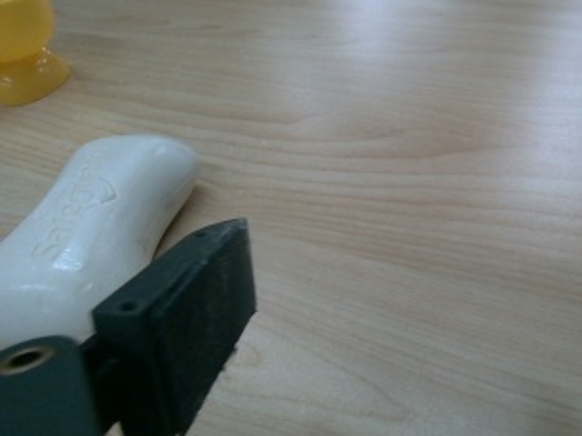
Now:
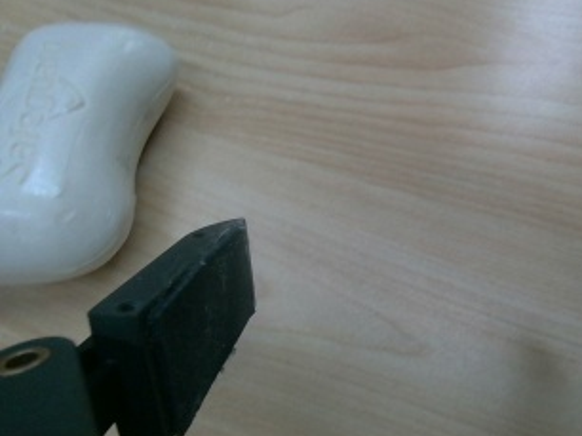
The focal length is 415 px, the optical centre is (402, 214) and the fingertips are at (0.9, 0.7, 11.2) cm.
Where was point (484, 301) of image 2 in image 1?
[467, 364]
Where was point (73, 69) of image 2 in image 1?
[111, 170]
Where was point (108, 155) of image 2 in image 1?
[129, 237]
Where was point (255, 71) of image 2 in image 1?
[266, 167]
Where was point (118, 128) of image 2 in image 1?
[142, 215]
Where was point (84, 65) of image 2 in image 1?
[120, 166]
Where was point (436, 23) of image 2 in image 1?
[427, 120]
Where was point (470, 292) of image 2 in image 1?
[455, 355]
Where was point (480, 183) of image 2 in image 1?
[466, 253]
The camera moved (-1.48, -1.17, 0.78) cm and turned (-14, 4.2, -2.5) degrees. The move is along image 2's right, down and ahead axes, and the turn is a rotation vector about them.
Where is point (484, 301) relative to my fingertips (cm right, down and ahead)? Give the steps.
In image 1: (467, 364)
Lens distortion: small
Without the rotation = (467, 364) rotated by (14, -4.2, 2.5) degrees = (429, 258)
Disparity in x = 429 − 484 = -55 px
Pixels from centre = 429 − 402 = 27 px
Depth = (focal length × move right − pixels from centre × move ahead) ÷ disparity = (415 × (-1.48) − 27 × 0.78) ÷ (-55) = (-614.2 − 21.06) ÷ (-55) = -635.26 ÷ (-55) = 11.6 cm
Right of the camera = (x − centre x) × depth ÷ focal length = (484 − 402) × 11.6 ÷ 415 = 2.3 cm
Down from the camera = (y − centre y) × depth ÷ focal length = (301 − 214) × 11.6 ÷ 415 = 2.4 cm
From the fingertips = (right, down, depth) − fingertips = (2.3, 2.4, 11.6) − (0.9, 0.7, 11.2) = (1.4, 1.7, 0.4) cm
If I closed now, would that point be between the fingertips? maybe
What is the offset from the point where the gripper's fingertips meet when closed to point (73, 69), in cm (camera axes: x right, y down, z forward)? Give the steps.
In image 1: (111, 170)
Lens distortion: small
Without the rotation = (111, 170) rotated by (14, -4.2, 2.5) degrees = (47, 41)
Disparity in y = 41 − 69 = -28 px
Pixels from centre = 41 − 214 = -173 px
Depth = (focal length × move down − pixels from centre × move ahead) ÷ disparity = (415 × (-1.17) − (-173) × 0.78) ÷ (-28) = (-485.55 − (-134.94)) ÷ (-28) = -350.61 ÷ (-28) = 12.5 cm
Right of the camera = (x − centre x) × depth ÷ focal length = (73 − 402) × 12.5 ÷ 415 = -9.9 cm
Down from the camera = (y − centre y) × depth ÷ focal length = (69 − 214) × 12.5 ÷ 415 = -4.4 cm
From the fingertips = (right, down, depth) − fingertips = (-9.9, -4.4, 12.5) − (0.9, 0.7, 11.2) = (-10.8, -5.1, 1.3) cm
If I closed now, would that point be between the fingertips? no
